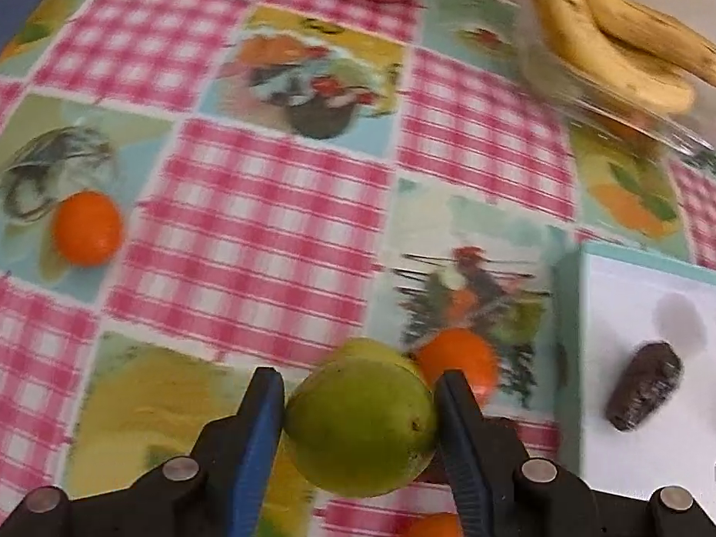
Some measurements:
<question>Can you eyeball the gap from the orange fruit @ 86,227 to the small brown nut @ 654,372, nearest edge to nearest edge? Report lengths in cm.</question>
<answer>25.5 centimetres.</answer>
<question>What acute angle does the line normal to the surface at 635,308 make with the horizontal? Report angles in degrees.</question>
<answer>89 degrees.</answer>
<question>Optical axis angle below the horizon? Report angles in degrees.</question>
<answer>64 degrees.</answer>
